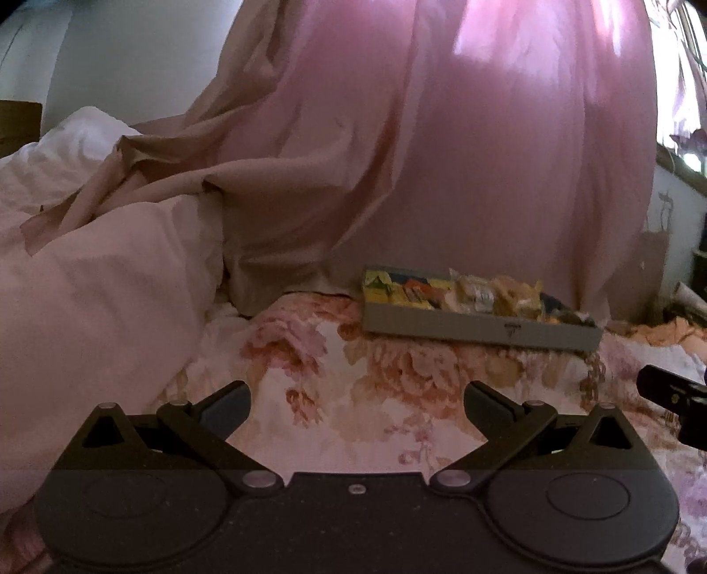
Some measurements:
Find a shallow grey box. Give the pixel, then the depth in inches. Answer: 477,329, 14.8 inches
Distance of the floral bedsheet seen at 354,389 from the lens? Answer: 14.7 inches
Depth reading at the white duvet seen at 89,287? Answer: 7.3 inches
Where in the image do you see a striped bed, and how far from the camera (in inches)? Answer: This photo doesn't show any striped bed.
More than 10 inches between the camera and the point at 368,273? True or false? Answer: true
